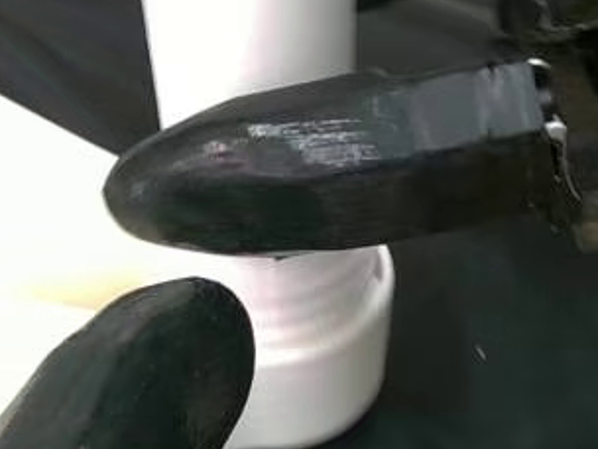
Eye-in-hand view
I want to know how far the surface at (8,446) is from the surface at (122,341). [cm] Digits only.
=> 1.5
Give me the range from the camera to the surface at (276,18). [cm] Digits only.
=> 13.5
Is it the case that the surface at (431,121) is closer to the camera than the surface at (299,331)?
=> Yes
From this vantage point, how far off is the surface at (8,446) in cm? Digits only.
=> 6.5
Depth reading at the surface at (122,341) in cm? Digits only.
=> 7.7
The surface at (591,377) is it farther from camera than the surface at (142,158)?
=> Yes
